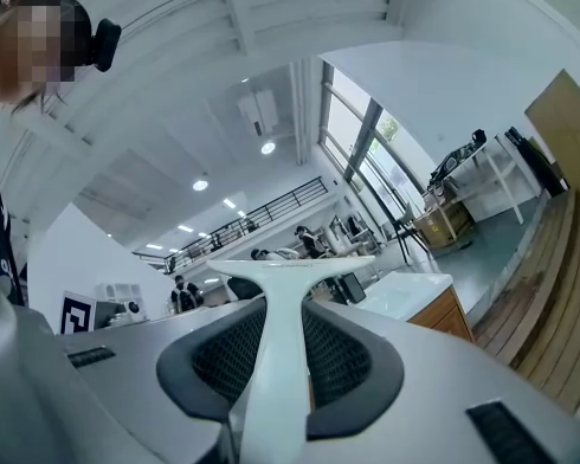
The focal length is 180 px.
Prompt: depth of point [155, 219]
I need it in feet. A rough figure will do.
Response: 22 feet

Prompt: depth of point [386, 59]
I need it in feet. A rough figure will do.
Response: 5 feet

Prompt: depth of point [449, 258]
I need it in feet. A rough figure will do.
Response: 5 feet

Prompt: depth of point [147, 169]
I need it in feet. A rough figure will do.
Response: 16 feet

